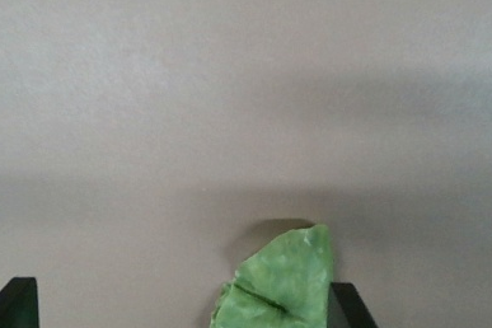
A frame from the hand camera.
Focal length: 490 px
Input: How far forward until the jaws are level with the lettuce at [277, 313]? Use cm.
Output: Estimated 14.5 centimetres.
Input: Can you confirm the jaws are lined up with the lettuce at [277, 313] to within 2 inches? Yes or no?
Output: no
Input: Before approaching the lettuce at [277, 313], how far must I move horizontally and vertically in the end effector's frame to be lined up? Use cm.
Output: It's 5.0 centimetres to the right and 7.5 centimetres down in the gripper's frame.
